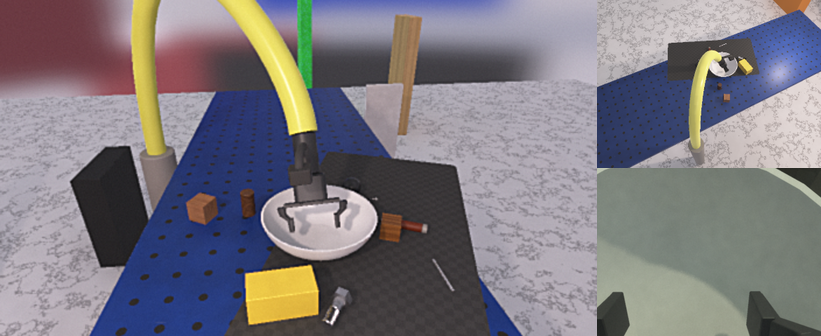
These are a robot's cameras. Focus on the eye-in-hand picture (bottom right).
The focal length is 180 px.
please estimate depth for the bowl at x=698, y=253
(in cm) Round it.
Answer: About 13 centimetres.
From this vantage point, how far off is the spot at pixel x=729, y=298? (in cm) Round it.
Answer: Estimated at 13 centimetres.
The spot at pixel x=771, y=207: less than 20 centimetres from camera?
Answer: Yep
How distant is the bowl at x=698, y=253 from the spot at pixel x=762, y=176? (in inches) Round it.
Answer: Around 3 inches.
